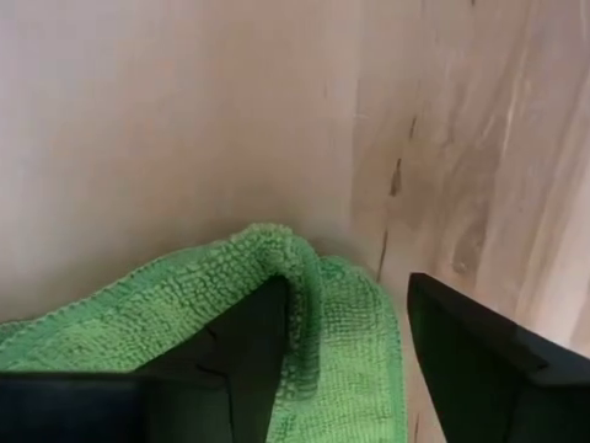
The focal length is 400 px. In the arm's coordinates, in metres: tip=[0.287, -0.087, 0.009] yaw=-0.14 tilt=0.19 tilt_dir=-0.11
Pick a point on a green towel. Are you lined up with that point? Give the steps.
Green towel: at (341, 394)
Where the gripper would land: (352, 294)
Error right in the image ≈ -0.004 m
Error up in the image ≈ -0.031 m
Image right, in the arm's axes = (cos(yaw), sin(yaw)) = (cos(-0.14), sin(-0.14)) = (0.990, -0.140)
Image up, in the arm's axes = (-sin(yaw), cos(yaw)) = (0.140, 0.990)
Move = error right × image right + error up × image up = -0.004 × (0.990, -0.140) + (-0.031) × (0.140, 0.990) = (-0.008, -0.030) m
Goal = tip + move = (0.287, -0.087) + (-0.008, -0.030) = (0.279, -0.117) m
Length of the move = √((-0.008)² + (-0.030)²) = 0.031 m
Lined up (within 0.02 m)? 0.031 ≥ 0.02, so no
